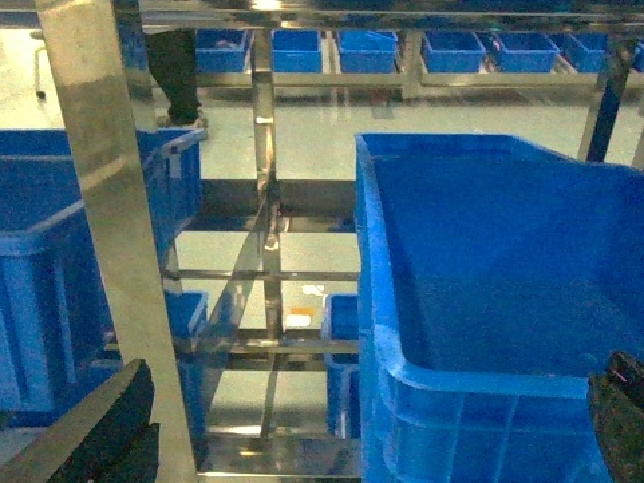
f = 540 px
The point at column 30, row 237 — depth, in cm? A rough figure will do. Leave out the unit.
43

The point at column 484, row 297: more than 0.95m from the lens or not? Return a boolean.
False

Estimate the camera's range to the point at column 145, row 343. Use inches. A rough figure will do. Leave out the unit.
14

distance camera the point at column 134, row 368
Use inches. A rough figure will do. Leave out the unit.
4

